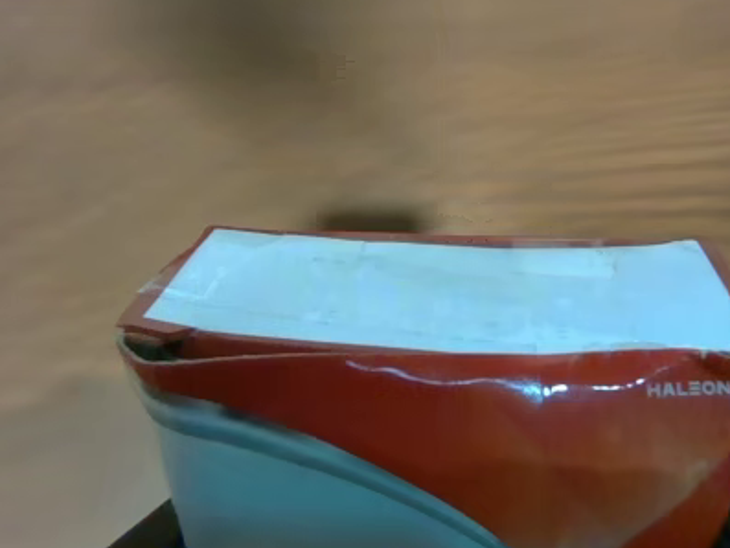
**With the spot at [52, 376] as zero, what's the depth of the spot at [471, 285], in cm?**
-24.2

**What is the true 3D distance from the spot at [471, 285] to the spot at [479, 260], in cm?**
0.5

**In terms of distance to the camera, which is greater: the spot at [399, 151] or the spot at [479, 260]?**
spot at [399, 151]

